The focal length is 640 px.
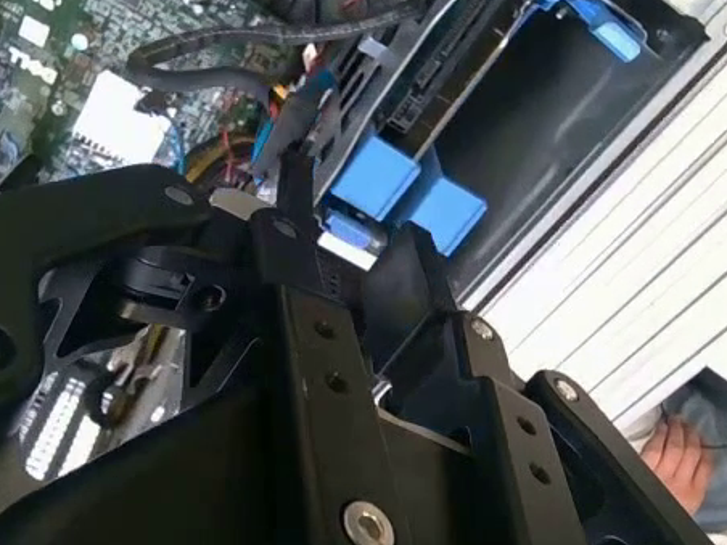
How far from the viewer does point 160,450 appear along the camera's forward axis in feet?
0.234

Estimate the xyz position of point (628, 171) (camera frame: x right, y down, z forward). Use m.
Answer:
(0.163, -0.063, 0.400)

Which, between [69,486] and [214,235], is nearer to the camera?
[69,486]

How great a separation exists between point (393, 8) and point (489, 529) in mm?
183

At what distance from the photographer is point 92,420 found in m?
0.409

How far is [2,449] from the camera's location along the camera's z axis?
0.223ft

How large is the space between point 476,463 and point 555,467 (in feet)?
0.036

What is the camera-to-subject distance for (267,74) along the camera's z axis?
0.336 meters

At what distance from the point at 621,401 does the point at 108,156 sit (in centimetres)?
41.5

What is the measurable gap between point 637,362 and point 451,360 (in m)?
0.421

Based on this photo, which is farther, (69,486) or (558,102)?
(558,102)

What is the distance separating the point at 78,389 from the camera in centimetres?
43.3

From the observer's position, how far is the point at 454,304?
0.131 meters

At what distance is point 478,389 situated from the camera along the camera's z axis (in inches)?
4.06

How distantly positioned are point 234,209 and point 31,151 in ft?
0.976

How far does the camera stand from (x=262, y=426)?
8.2cm

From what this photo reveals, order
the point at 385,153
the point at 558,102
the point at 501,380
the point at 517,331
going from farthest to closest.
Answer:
the point at 517,331, the point at 558,102, the point at 385,153, the point at 501,380

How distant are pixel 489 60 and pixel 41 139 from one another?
0.267m

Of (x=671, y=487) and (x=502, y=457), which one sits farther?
(x=671, y=487)

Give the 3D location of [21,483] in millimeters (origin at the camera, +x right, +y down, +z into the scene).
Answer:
(-37, 23, 67)

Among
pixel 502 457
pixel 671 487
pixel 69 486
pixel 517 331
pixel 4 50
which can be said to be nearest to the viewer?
pixel 69 486

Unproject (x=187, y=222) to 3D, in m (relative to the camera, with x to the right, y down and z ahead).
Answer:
(-0.029, -0.008, 0.101)

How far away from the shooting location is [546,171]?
243 millimetres
